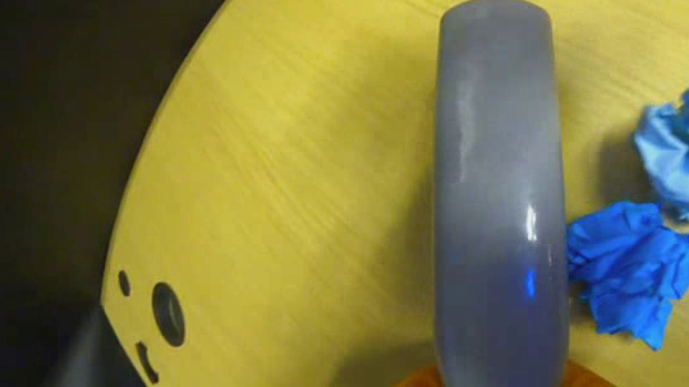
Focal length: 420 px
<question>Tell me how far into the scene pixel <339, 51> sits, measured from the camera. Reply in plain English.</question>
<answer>Looking through the camera, pixel <339, 51> is about 7.8 in away.</answer>
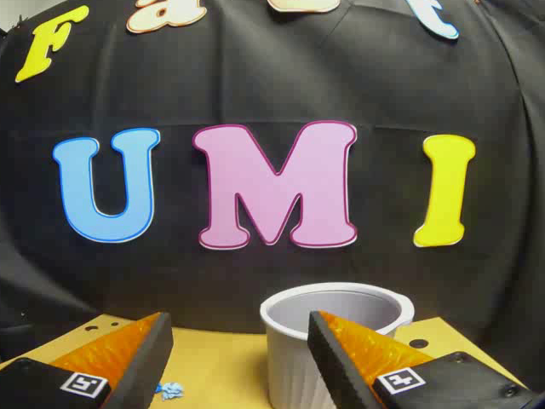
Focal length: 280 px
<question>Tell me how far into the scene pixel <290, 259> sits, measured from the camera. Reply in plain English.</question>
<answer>Looking through the camera, pixel <290, 259> is about 19.5 in away.</answer>
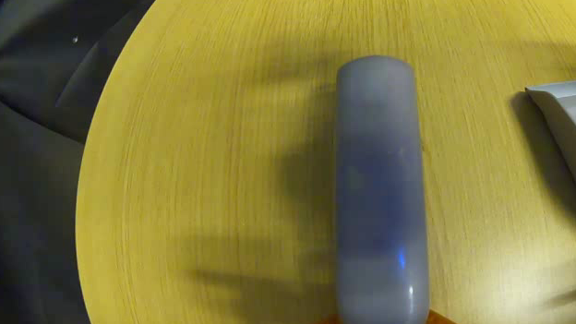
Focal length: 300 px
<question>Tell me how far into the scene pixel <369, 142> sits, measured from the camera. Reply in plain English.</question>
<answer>Looking through the camera, pixel <369, 142> is about 4.7 in away.</answer>
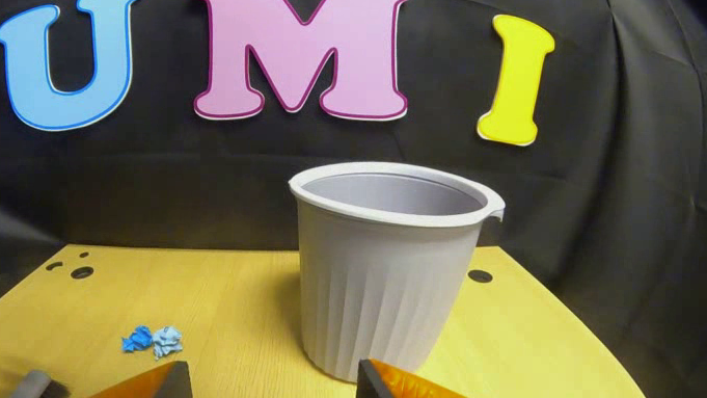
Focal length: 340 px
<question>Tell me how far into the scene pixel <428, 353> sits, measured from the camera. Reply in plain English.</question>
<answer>Looking through the camera, pixel <428, 353> is about 14.3 in away.</answer>
